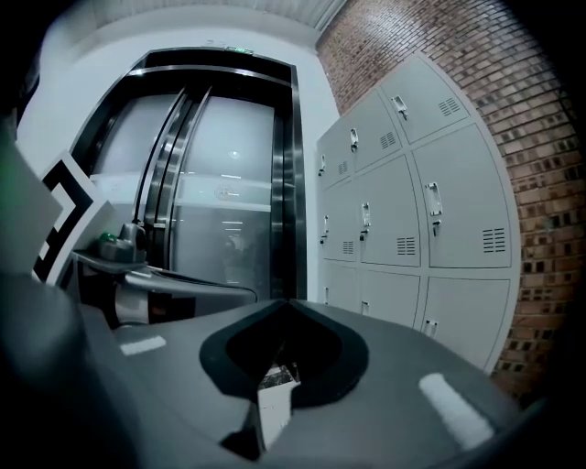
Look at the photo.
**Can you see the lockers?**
Yes.

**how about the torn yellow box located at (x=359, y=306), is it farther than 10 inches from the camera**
Not visible.

